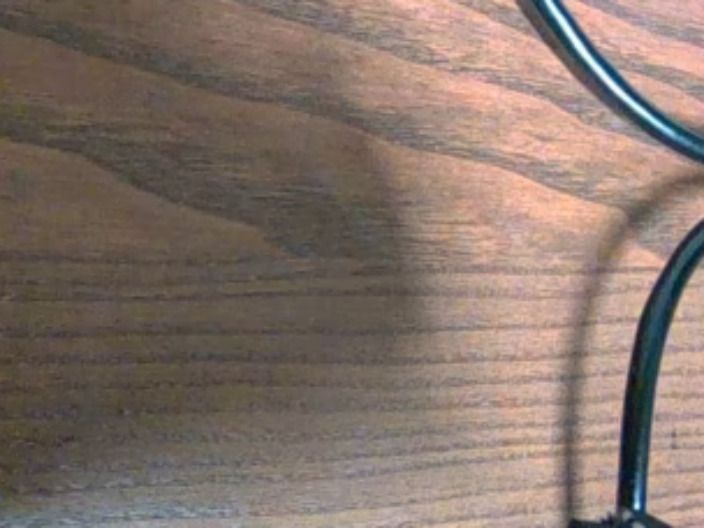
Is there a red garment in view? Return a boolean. False
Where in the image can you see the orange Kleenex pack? I can't find the orange Kleenex pack in this picture.
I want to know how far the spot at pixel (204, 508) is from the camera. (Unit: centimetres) ~11.4 cm
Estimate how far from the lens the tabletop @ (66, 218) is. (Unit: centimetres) ~10.3 cm
